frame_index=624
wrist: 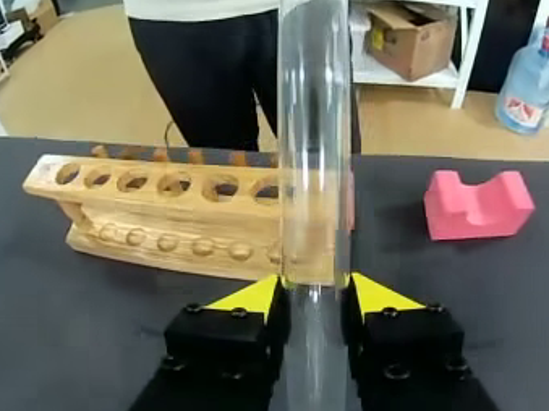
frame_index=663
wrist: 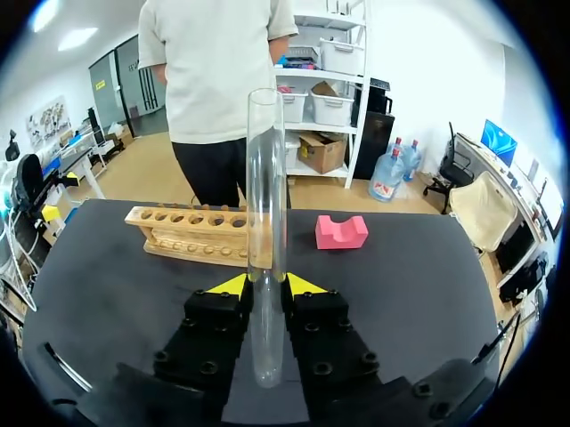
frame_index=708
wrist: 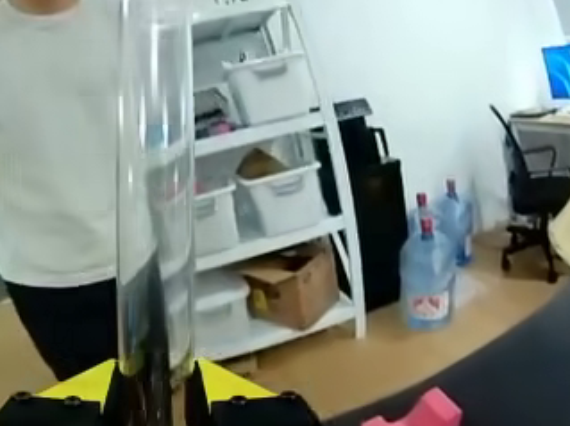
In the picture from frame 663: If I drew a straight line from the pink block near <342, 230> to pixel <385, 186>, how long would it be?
Somewhere around 136.0 cm.

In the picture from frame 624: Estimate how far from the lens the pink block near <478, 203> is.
Roughly 23.7 cm.

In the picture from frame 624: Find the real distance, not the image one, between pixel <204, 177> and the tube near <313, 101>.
About 11.4 cm, straight-line.

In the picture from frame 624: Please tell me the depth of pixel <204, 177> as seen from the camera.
That's 19.6 cm.

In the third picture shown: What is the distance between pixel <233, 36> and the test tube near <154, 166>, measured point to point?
Estimated: 180.8 cm.

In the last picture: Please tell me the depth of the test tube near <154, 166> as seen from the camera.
Roughly 9.2 cm from the viewpoint.

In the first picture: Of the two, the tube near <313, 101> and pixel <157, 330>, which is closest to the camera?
That would be the tube near <313, 101>.

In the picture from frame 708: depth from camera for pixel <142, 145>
9.2 cm or so.

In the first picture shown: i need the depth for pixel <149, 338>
Depth: 22.4 cm.

